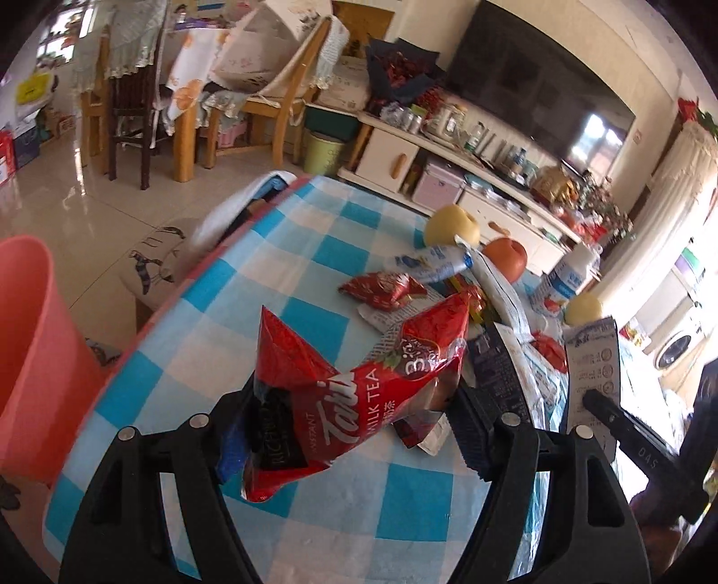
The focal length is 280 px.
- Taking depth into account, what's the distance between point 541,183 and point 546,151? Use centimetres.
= 22.0
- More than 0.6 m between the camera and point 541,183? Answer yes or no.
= Yes
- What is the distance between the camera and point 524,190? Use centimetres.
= 128.3
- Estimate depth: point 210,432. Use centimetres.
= 6.4
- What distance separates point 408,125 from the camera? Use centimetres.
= 114.0
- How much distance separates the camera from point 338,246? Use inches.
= 12.2
